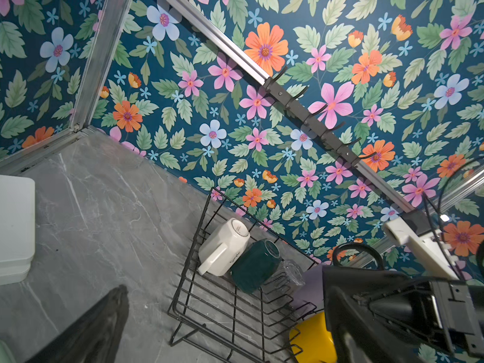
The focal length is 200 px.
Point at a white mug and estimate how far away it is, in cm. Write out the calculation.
Pixel: (224, 246)
Edge pixels: (208, 237), (235, 260)
Apparent size = √((235 - 208)² + (260 - 237)²) = 35 px
Real size ≈ 7.6 cm
Depth = focal length × real size / apparent size = 200 × 7.6 / 35 = 43.4 cm
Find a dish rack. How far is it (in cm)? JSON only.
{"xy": [231, 322], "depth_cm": 43.7}
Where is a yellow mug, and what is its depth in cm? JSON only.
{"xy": [314, 339], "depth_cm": 41.8}
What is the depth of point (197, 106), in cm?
62.1
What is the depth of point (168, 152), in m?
0.684
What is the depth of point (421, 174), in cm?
73.1
